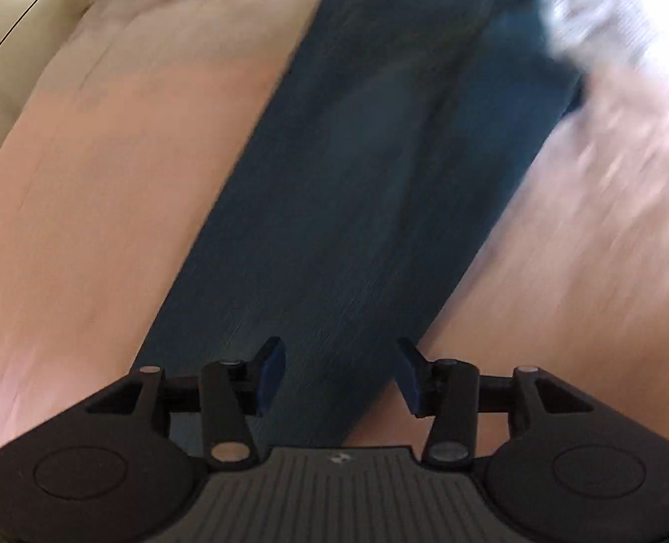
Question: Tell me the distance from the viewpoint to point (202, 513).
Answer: Maybe 48 mm.

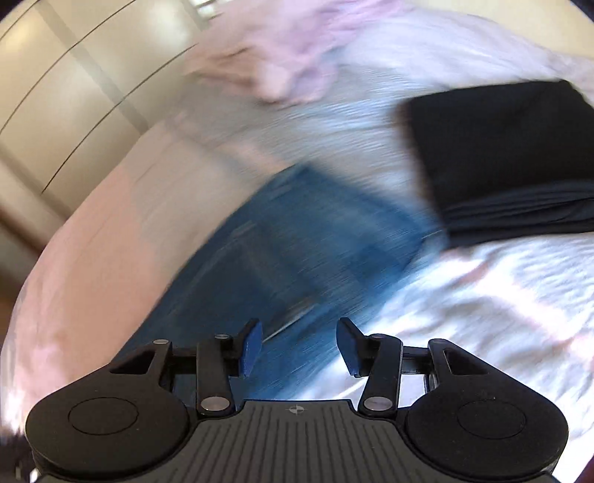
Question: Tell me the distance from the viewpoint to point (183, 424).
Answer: Maybe 49 mm.

